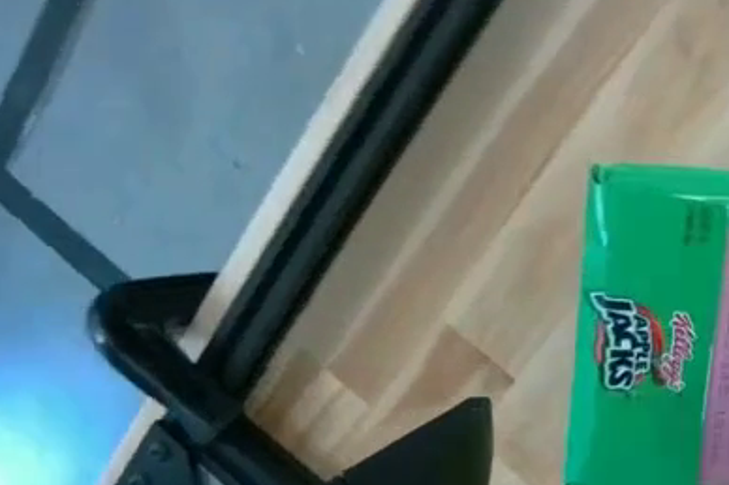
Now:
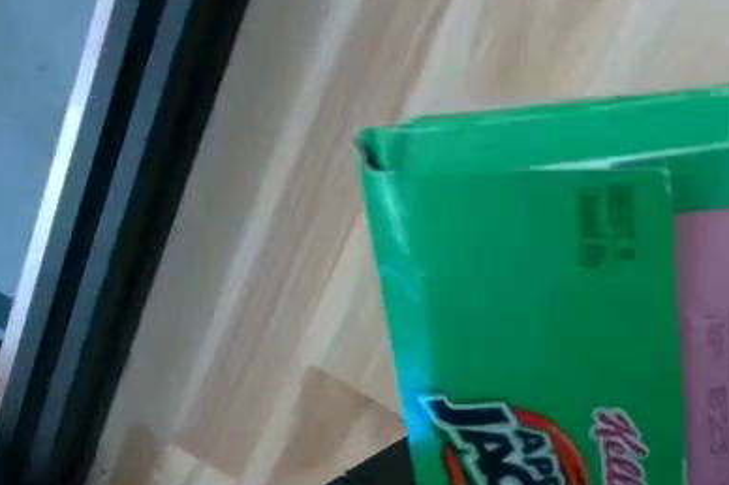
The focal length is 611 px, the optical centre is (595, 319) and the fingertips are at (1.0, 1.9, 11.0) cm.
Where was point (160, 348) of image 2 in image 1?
[336, 295]
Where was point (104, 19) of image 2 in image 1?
[385, 36]
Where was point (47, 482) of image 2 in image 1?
[240, 380]
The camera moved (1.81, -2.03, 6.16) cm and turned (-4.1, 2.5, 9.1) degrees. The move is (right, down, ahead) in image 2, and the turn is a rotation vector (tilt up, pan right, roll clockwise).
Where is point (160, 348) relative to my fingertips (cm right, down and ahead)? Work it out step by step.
In image 1: (336, 295)
Lens distortion: small
With the camera's turn undone = (336, 295) rotated by (4.1, -2.5, -9.1) degrees = (299, 295)
Disparity in x = 299 - 160 = 139 px
Pixels from centre = 299 - 595 = -296 px
Depth = (focal length * move right - pixels from centre * move ahead) / disparity = (611 * 1.81 - (-296) * 6.16) / 139 = (1105.91 - (-1823.36)) / 139 = 2929.27 / 139 = 21.1 cm
Right of the camera ≈ -15.2 cm
Down from the camera ≈ 1.0 cm
Offset = (right, down, depth) - fingertips = (-15.2, 1.0, 21.1) - (1.0, 1.9, 11.0) = (-16.2, -0.9, 10.1) cm
Would the fingertips close on that exact spot? no
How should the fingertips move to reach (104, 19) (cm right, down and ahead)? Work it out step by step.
In image 1: (385, 36)
Lens distortion: small
With the camera's turn undone = (385, 36) rotated by (4.1, -2.5, -9.1) degrees = (298, 17)
Disparity in x = 298 - 104 = 194 px
Pixels from centre = 298 - 595 = -297 px
Depth = (focal length * move right - pixels from centre * move ahead) / disparity = (611 * 1.81 - (-297) * 6.16) / 194 = (1105.91 - (-1829.52)) / 194 = 2935.43 / 194 = 15.1 cm
Right of the camera ≈ -12.3 cm
Down from the camera ≈ -7.5 cm
Offset = (right, down, depth) - fingertips = (-12.3, -7.5, 15.1) - (1.0, 1.9, 11.0) = (-13.3, -9.4, 4.1) cm
Would the fingertips close on that exact spot? no
